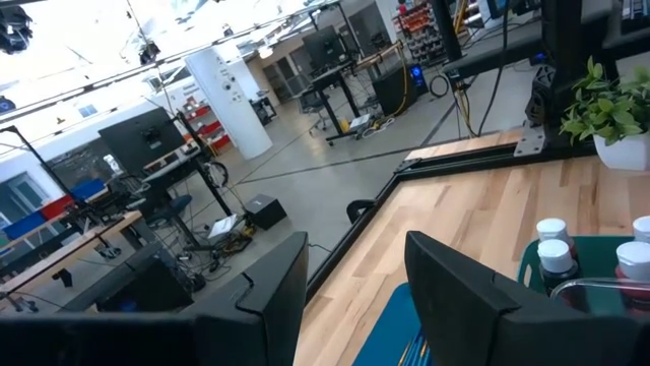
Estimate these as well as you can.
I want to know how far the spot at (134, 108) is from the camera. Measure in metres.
4.88
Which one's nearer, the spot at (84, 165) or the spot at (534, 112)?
spot at (534, 112)
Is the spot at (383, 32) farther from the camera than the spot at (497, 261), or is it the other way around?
spot at (383, 32)
